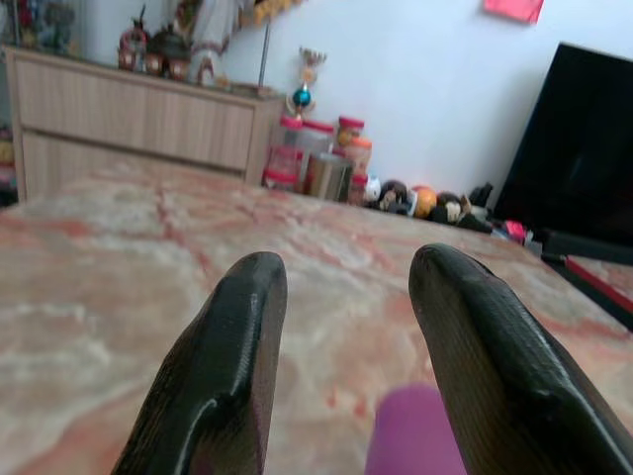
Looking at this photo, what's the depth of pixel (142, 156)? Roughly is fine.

99 cm

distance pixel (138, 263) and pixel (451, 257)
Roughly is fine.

45 cm

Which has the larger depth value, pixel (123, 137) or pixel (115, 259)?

pixel (123, 137)

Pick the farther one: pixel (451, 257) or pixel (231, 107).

pixel (231, 107)

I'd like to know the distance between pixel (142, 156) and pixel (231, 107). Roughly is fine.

26 cm

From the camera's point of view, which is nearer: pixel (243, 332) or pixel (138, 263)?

pixel (243, 332)

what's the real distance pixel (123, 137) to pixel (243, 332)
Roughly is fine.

105 cm

